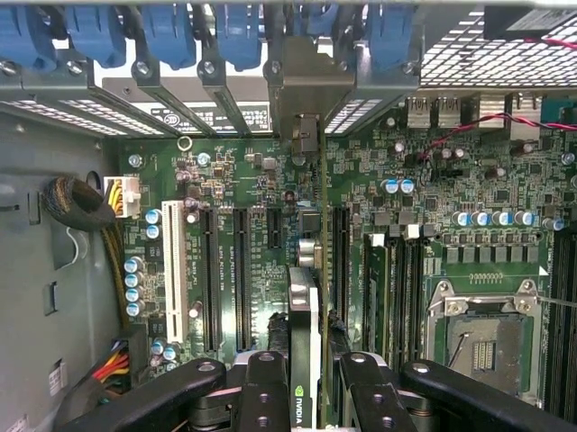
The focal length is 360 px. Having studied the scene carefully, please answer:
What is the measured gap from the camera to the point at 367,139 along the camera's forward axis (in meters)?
0.22

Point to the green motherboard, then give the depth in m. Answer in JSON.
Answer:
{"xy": [270, 180], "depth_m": 0.220}

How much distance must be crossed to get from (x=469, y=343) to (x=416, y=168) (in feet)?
0.39

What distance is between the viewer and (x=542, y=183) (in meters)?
0.22

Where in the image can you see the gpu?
[305,306]

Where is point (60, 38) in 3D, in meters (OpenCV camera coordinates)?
(-0.067, -0.054, 0.103)

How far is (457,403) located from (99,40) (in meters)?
0.13

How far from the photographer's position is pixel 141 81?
0.357 ft

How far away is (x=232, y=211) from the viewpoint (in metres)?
0.22

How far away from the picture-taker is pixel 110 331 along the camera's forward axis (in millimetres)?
216

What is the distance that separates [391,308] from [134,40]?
199 mm

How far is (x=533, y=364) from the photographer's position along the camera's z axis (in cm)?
23.3

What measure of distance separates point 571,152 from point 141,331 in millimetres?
292

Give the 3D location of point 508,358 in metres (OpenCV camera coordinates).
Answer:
(0.145, 0.092, 0.232)

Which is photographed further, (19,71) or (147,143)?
(147,143)

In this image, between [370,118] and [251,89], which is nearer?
[251,89]

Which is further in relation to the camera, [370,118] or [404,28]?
[370,118]

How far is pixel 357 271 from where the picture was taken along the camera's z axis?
8.86 inches

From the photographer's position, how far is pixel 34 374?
152mm
